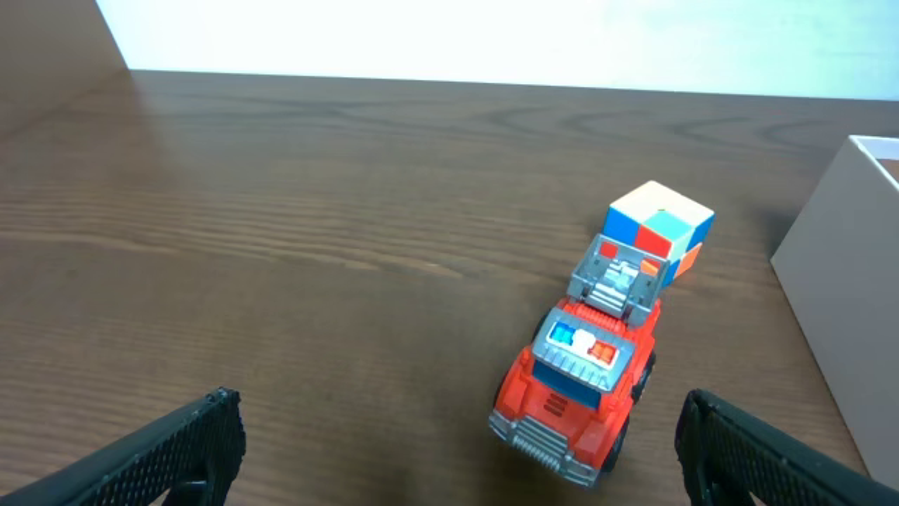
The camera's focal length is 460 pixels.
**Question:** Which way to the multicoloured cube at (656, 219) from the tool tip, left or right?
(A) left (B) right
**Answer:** B

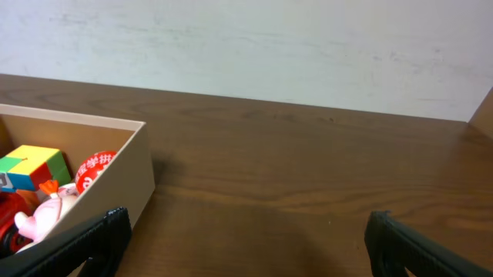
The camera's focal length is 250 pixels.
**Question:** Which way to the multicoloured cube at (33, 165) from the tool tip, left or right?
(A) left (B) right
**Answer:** A

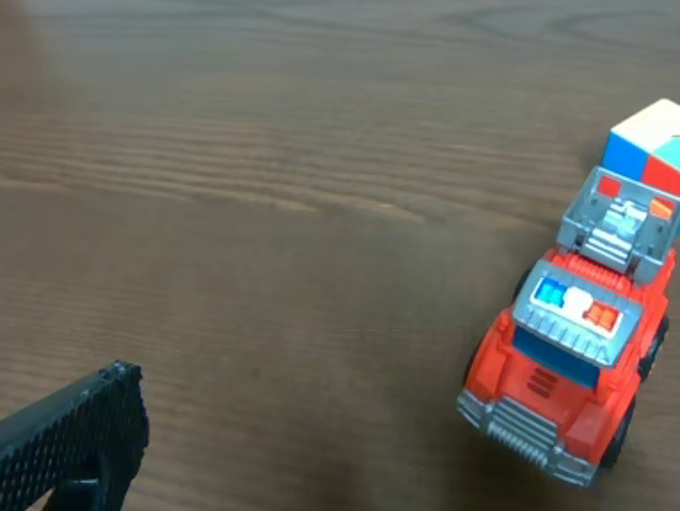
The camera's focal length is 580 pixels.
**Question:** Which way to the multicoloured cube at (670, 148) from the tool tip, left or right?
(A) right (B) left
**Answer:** A

